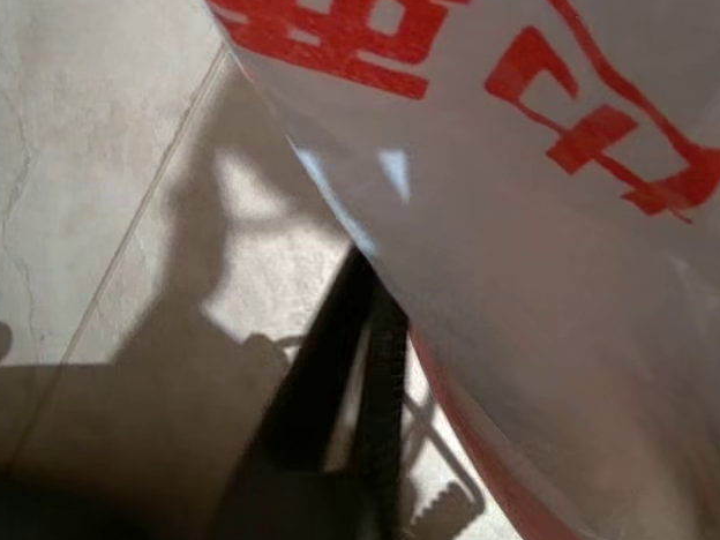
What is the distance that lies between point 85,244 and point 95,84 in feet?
0.28

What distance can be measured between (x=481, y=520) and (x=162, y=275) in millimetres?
215

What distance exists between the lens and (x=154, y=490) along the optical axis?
1.504 feet

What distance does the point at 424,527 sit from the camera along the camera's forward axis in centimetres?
40.1

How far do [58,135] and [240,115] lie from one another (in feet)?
0.35

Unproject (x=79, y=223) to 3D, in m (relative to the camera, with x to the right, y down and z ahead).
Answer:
(-0.148, -0.025, 0.428)

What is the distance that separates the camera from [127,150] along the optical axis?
0.41m

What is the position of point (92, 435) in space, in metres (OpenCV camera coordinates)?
(-0.153, 0.097, 0.464)

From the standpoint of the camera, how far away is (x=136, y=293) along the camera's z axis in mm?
428

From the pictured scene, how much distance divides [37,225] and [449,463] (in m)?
0.26

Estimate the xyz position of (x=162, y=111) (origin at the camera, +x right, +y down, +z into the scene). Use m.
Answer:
(-0.097, -0.079, 0.391)

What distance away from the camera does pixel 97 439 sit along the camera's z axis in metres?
0.46

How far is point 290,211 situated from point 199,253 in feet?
0.19

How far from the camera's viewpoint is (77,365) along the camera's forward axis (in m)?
0.45

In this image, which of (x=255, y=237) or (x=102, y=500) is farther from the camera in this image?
(x=102, y=500)

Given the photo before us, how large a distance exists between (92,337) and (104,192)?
0.09 metres

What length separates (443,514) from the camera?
393 millimetres

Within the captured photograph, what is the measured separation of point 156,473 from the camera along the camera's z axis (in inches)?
17.92

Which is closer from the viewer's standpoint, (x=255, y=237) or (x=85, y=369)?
(x=255, y=237)

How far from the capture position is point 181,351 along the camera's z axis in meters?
0.43

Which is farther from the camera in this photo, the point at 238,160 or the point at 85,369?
the point at 85,369
